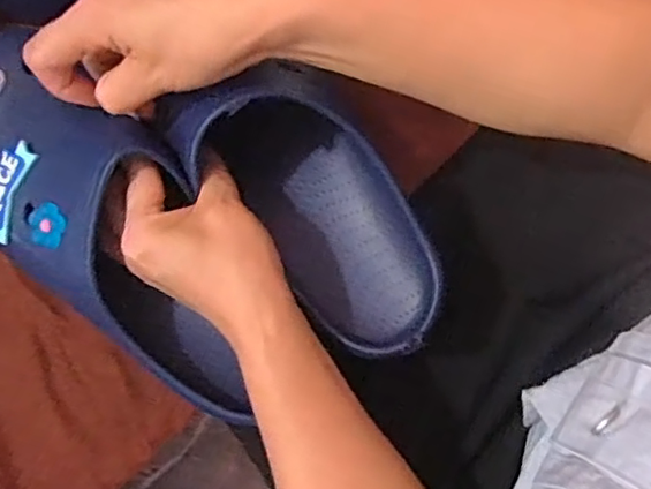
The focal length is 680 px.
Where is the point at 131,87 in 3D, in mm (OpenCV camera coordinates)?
(-100, -81, 355)

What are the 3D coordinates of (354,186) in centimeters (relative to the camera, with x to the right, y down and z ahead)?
(1.8, -3.7, 43.4)

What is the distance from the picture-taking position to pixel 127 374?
0.45 metres

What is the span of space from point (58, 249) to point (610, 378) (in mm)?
294

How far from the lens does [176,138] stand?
373 mm

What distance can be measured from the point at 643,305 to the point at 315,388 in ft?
0.85

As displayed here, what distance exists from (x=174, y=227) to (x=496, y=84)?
7.45 inches

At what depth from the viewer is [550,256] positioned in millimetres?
505

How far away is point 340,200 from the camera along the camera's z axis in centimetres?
43.6

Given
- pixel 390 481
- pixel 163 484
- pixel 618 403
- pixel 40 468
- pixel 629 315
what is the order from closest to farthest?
pixel 618 403 < pixel 390 481 < pixel 40 468 < pixel 629 315 < pixel 163 484

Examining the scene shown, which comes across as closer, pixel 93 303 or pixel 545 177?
pixel 93 303

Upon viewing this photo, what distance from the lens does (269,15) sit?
33.1cm

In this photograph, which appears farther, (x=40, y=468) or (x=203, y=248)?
(x=40, y=468)

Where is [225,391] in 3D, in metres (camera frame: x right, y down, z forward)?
(-0.061, 0.089, 0.416)

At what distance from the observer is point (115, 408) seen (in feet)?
1.44

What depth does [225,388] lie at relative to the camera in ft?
1.37

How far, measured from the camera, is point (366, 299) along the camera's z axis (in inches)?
16.85

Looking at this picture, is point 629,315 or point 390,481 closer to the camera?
point 390,481

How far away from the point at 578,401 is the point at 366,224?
17.3 cm

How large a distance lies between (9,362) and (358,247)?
233 millimetres

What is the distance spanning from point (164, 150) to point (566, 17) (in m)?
0.22

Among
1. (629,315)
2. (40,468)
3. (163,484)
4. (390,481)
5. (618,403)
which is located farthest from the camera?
(163,484)

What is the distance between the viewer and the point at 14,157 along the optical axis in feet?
1.29
